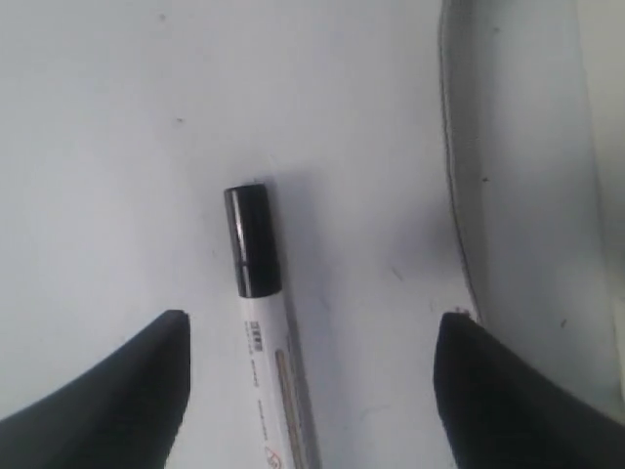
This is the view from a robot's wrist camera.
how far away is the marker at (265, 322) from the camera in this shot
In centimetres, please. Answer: 15.6 centimeters.
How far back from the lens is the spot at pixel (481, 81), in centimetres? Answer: 16.3 centimeters.
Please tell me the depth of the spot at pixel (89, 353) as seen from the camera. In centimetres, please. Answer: 16.0 centimeters.
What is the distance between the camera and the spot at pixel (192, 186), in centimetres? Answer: 15.7 centimeters.
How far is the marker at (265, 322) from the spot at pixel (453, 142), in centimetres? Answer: 8.7 centimeters.
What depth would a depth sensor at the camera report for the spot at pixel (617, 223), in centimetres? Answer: 16.7 centimeters.
